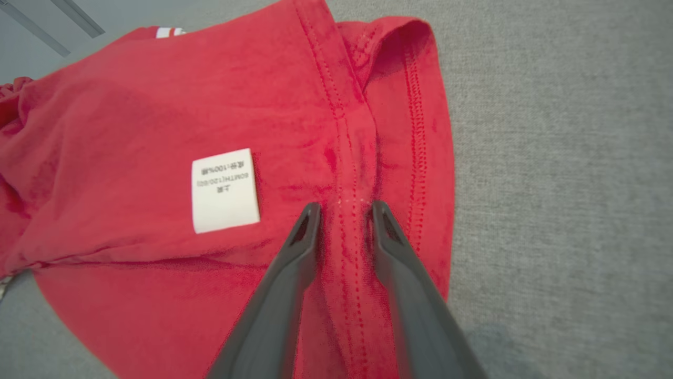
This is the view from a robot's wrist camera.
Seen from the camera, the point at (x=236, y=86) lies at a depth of 13.0 cm.
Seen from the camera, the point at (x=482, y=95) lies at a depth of 12.4 cm.
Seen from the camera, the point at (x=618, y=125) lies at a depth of 10.2 cm.
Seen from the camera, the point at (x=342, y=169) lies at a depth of 10.6 cm.
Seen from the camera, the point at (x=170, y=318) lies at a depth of 11.3 cm.
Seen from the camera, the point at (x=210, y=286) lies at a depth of 11.4 cm.
